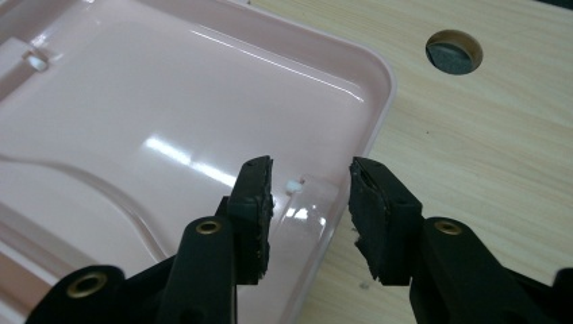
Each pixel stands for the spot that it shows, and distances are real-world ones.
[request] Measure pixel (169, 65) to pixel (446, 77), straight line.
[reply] 0.258 m
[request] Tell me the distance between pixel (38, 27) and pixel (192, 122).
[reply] 0.186 m
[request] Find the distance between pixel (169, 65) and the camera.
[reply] 0.286 m
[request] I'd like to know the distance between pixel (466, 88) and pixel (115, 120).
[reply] 0.316 m
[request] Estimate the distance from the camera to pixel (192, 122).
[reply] 0.266 m
